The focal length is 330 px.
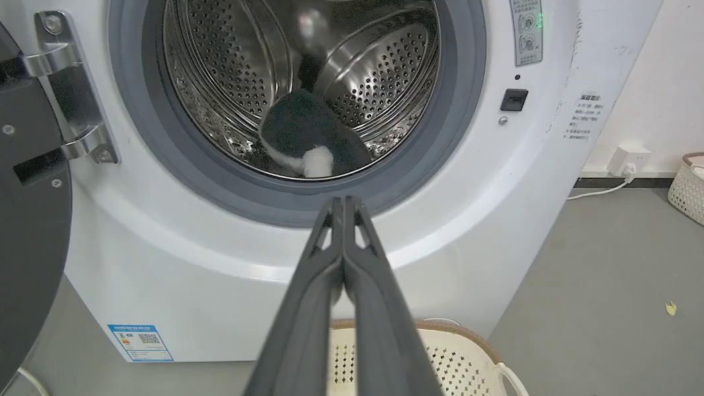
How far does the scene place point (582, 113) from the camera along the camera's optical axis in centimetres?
30.8

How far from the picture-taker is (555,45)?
0.282m

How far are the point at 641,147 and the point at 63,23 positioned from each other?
4.441 ft

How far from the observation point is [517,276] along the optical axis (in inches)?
17.77

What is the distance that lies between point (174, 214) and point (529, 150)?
40.0 cm

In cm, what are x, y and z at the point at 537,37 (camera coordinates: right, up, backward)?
(16.5, 14.3, -28.1)

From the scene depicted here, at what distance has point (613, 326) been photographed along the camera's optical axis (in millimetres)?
666

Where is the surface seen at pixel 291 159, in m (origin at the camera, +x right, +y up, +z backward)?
(-0.107, 0.066, -0.560)

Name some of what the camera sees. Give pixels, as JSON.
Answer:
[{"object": "steel drum", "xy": [228, 57]}]

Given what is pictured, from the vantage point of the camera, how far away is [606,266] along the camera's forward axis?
79.9cm

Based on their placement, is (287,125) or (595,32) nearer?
(595,32)

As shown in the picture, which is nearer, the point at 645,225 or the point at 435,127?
the point at 435,127

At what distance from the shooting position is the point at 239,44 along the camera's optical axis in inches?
24.03

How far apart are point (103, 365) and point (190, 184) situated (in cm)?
43.5

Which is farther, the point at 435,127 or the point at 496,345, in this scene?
the point at 496,345

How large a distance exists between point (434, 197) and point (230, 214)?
0.787 feet

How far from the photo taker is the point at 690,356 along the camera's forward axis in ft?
2.016

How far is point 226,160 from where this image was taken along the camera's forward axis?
42.0 cm
